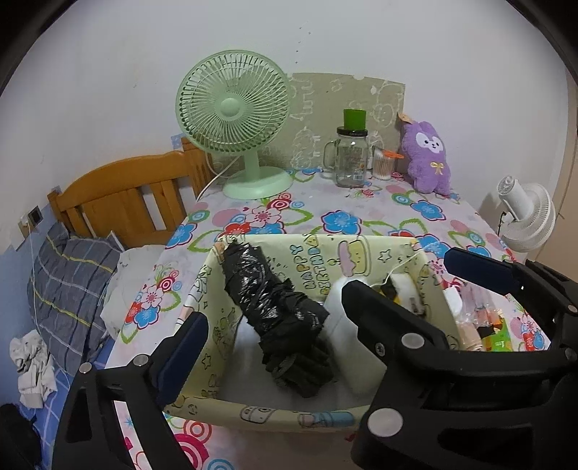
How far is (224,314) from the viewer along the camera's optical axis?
0.20m

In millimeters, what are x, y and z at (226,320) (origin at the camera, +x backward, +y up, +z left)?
(-199, -65, 62)

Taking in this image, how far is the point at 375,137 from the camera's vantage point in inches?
21.60

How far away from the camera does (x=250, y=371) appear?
7.61 inches

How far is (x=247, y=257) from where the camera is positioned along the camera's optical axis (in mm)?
189

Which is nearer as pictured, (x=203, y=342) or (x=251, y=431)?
(x=203, y=342)

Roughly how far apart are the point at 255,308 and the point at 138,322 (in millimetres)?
198

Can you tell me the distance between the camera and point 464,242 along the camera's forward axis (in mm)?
334

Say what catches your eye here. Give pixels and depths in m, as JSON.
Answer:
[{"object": "flower-patterned tablecloth", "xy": [379, 210], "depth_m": 0.423}, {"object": "green fan", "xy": [233, 109], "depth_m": 0.313}, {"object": "pale yellow fabric bin", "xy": [318, 250], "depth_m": 0.205}]

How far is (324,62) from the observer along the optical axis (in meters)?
0.41

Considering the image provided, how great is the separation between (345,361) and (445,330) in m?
0.09

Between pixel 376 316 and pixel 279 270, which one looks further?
pixel 279 270

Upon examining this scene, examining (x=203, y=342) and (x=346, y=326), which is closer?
(x=203, y=342)

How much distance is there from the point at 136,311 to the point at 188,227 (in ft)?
0.68

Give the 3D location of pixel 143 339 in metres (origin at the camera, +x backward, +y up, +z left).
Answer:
(-0.220, -0.110, 0.187)

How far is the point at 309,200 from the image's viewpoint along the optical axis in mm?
461

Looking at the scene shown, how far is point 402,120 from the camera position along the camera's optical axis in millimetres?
482

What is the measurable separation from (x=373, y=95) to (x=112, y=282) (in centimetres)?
96.4
